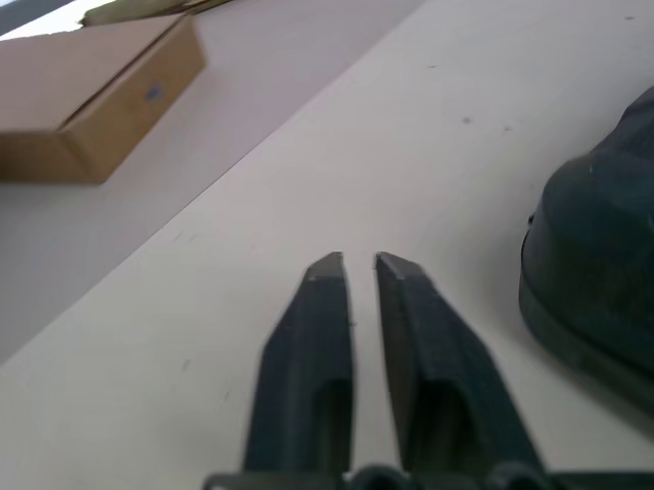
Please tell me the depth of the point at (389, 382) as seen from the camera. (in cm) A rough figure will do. 8cm.
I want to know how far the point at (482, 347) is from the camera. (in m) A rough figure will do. 0.07m.
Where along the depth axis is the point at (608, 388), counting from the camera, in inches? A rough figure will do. 5in.
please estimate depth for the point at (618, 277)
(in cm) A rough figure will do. 11cm.
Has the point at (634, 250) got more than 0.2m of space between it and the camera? No.
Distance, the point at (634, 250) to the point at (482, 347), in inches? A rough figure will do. 3in.
